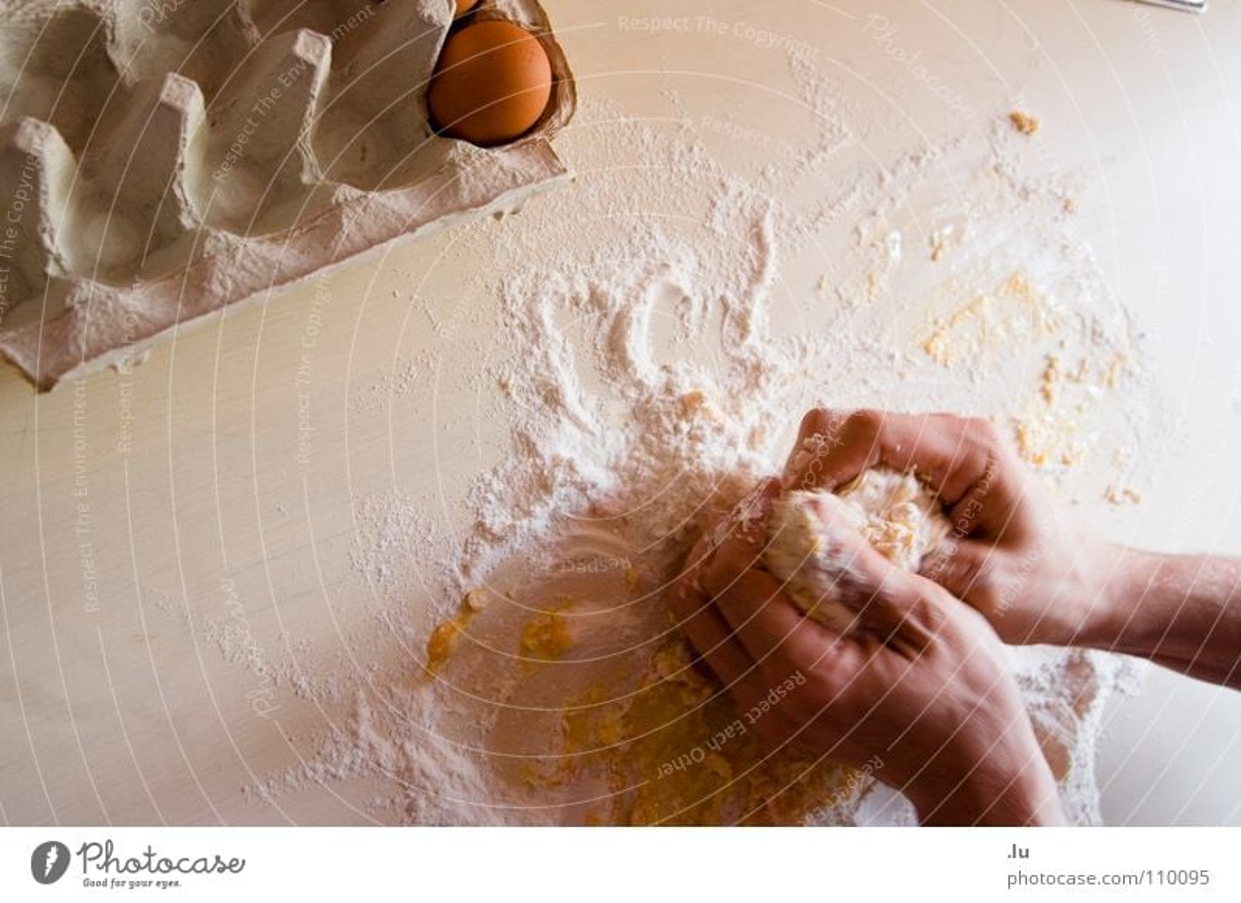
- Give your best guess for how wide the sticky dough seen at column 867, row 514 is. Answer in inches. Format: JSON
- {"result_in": 2.8}
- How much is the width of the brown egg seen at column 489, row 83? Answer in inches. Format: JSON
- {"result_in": 1.8}
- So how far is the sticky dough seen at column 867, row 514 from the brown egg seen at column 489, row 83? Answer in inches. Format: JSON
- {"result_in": 8.9}
